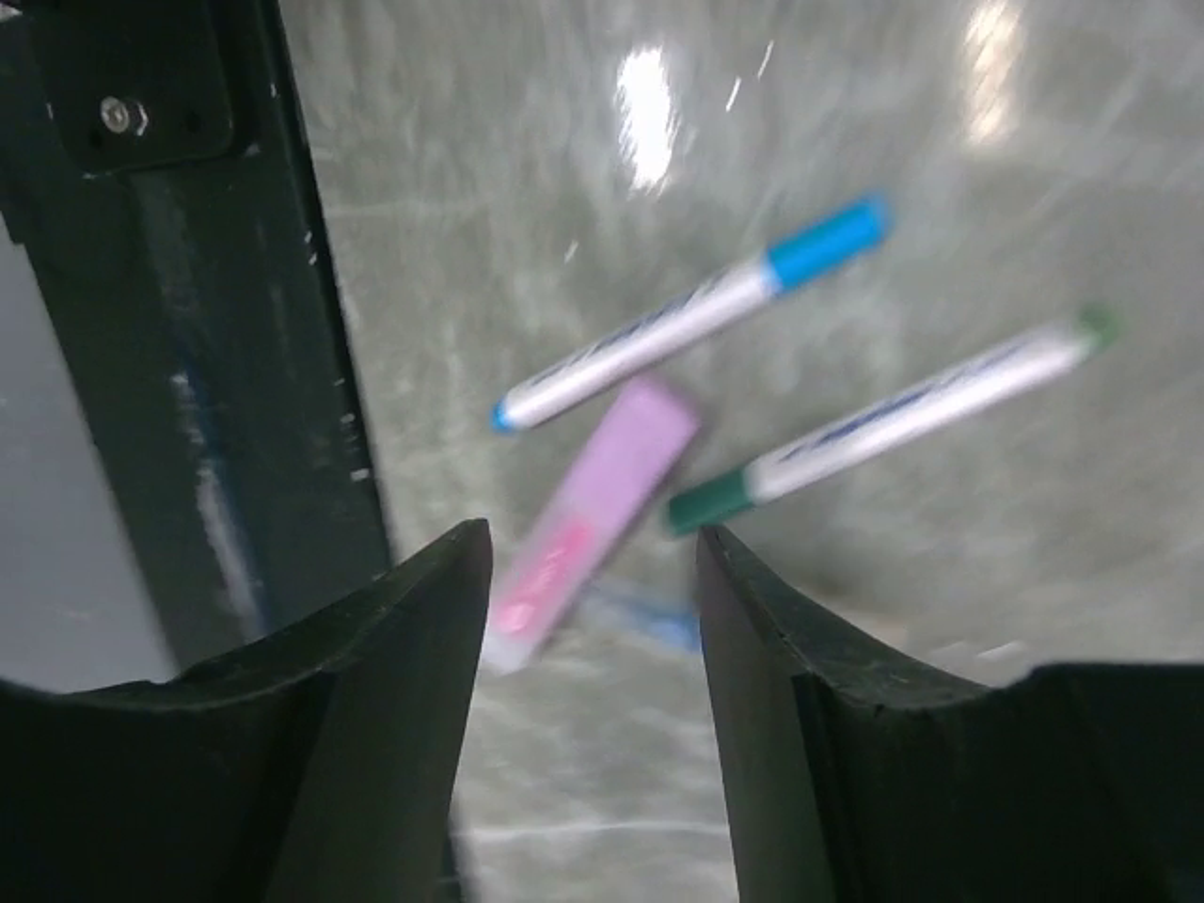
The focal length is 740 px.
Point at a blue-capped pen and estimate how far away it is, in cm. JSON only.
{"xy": [697, 311], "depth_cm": 19.8}
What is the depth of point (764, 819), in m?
0.08
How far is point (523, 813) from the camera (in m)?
0.29
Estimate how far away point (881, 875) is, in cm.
5.5
